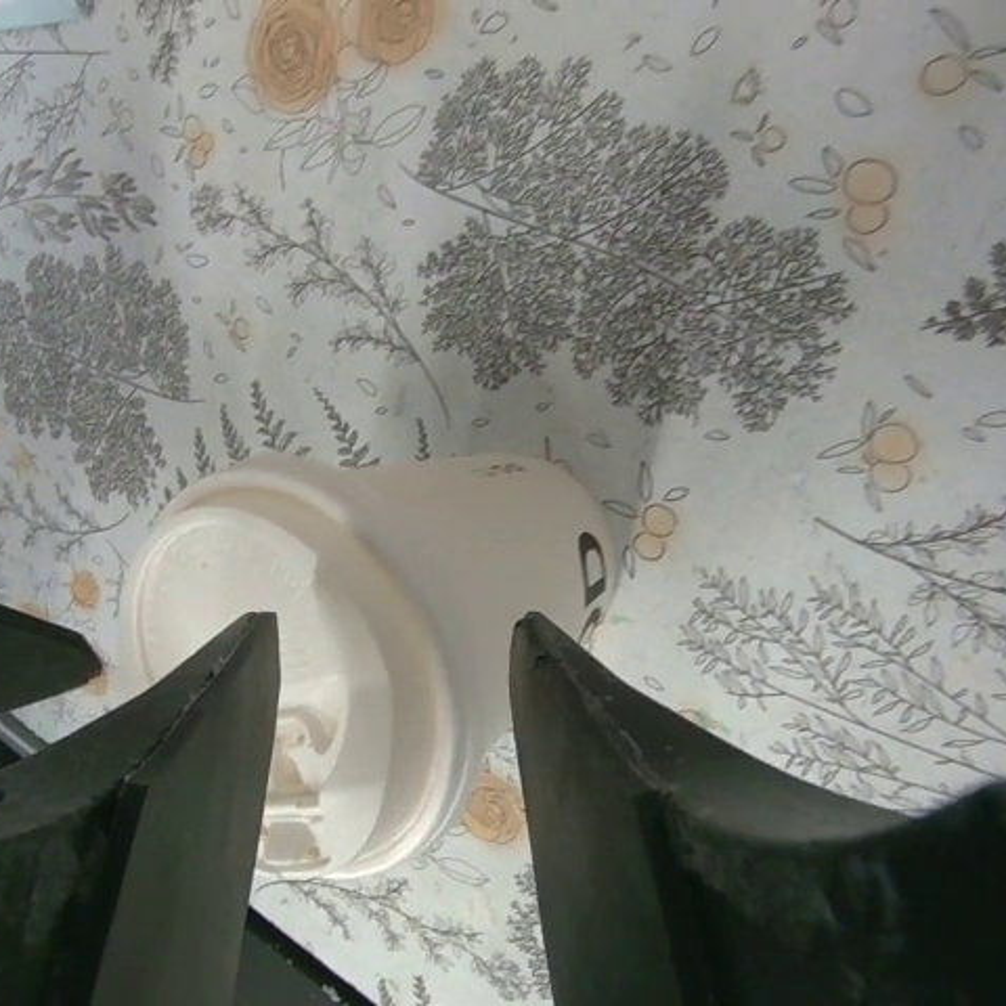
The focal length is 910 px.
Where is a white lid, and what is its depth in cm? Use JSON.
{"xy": [248, 554], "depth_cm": 17.4}
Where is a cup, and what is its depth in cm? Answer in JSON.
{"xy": [397, 556], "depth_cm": 16.5}
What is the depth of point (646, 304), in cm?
24.0
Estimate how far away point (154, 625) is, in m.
0.197
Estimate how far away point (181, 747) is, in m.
0.090
